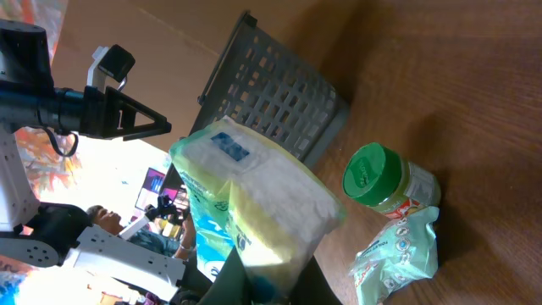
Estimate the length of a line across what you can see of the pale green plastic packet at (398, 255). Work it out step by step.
Real size ≈ 9.4 cm
Opposite edges: (354, 277), (435, 237)
Apparent size = √((435 - 354)² + (277 - 237)²) = 90 px
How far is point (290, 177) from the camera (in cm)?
8.9
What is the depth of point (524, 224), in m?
0.22
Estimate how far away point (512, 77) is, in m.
0.28
